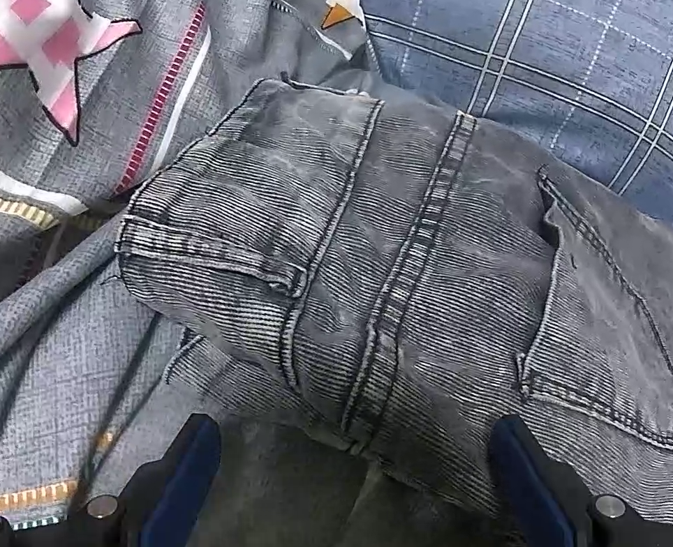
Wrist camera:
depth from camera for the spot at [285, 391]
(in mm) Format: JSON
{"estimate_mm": 125}

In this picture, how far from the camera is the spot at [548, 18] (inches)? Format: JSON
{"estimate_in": 11.2}

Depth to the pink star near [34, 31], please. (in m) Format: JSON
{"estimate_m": 0.117}

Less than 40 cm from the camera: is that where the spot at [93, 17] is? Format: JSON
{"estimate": true}

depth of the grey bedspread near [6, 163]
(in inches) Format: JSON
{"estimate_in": 4.6}

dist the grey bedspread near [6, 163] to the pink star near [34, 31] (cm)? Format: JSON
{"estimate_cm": 5.6}

